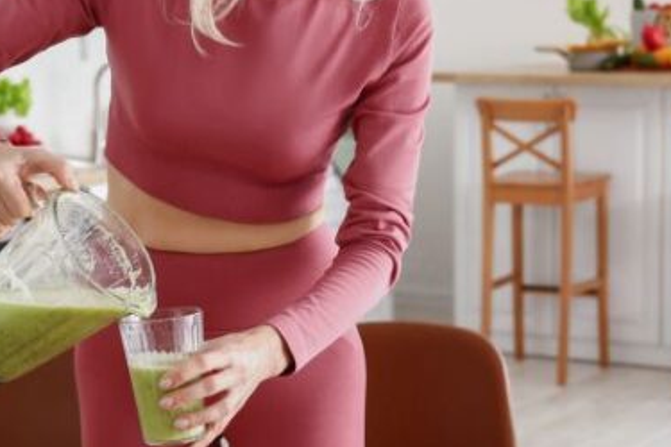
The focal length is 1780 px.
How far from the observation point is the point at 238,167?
1.86 m

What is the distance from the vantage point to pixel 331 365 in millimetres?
1866

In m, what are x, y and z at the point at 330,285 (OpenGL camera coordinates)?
(-0.01, -0.06, -1.74)

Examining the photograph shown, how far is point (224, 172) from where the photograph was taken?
186 centimetres

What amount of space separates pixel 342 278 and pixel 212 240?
18cm

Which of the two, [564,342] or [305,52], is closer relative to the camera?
[305,52]

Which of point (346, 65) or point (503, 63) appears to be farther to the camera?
point (503, 63)

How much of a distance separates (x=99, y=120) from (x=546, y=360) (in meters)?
1.76

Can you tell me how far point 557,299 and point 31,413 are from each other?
415 centimetres

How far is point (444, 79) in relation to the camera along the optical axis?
236 inches

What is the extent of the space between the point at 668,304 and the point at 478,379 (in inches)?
156

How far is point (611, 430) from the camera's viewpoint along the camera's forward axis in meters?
5.18

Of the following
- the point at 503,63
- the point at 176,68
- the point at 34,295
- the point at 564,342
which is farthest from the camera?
the point at 503,63

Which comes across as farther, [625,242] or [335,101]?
[625,242]

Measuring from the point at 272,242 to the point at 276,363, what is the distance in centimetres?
28

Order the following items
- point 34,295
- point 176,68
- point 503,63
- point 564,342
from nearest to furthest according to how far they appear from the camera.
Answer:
point 34,295
point 176,68
point 564,342
point 503,63

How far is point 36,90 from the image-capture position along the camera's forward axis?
5494 mm

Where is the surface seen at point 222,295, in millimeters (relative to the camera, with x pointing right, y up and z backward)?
(-118, -76, -1864)

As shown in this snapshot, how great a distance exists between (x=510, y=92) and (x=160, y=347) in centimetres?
469

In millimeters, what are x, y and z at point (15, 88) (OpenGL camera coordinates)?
(-946, 399, -5220)

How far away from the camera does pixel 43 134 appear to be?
5.53 m

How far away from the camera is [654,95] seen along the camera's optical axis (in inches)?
229

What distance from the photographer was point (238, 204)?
1.87 m
